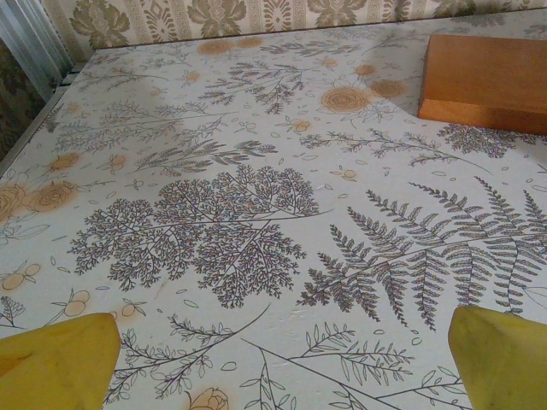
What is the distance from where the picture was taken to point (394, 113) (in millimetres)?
272

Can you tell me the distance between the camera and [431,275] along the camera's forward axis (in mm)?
175

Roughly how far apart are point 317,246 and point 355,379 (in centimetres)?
7.2

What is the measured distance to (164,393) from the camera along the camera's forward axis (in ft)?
0.482

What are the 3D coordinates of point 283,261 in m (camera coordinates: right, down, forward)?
(0.004, 0.032, 0.187)

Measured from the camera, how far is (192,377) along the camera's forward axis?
150mm

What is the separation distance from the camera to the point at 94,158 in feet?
0.862

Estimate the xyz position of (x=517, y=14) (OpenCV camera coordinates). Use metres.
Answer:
(0.276, -0.219, 0.378)

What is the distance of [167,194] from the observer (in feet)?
0.753

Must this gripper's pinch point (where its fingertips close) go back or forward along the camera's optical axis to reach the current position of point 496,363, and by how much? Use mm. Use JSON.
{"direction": "back", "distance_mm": 19}

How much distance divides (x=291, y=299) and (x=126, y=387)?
3.39 inches

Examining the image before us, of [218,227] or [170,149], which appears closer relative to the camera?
[218,227]

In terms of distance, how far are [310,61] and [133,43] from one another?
0.235 meters

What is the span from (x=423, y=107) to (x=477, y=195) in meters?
0.085

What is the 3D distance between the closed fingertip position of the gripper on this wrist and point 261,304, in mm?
80

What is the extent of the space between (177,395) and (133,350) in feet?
0.106

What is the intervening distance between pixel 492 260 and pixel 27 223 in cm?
28.7

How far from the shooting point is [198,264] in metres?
0.190

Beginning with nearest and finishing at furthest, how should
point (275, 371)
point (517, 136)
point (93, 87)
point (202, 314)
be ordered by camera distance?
1. point (275, 371)
2. point (202, 314)
3. point (517, 136)
4. point (93, 87)

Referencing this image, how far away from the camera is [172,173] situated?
243 mm

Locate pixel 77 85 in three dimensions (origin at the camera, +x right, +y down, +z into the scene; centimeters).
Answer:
(-21.0, -12.6, 34.7)

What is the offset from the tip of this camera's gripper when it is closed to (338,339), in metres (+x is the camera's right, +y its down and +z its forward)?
(0.028, 0.029, 0.063)

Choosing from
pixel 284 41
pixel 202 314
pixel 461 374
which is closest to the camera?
pixel 461 374

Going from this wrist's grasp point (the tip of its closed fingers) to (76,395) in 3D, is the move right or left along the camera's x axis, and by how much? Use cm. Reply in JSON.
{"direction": "left", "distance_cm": 4.9}

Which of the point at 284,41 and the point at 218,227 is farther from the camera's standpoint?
the point at 284,41

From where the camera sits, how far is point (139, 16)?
0.393 meters

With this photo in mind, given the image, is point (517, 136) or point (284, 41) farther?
point (284, 41)
